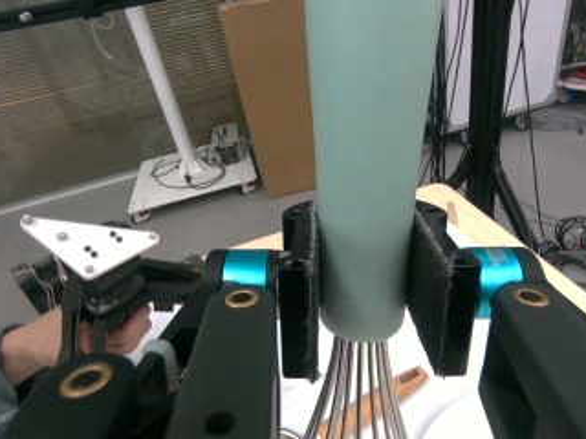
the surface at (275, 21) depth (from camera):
161 cm
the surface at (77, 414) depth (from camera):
5 cm
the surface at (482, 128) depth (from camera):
129 cm
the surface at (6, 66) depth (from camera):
220 cm
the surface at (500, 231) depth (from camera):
56 cm
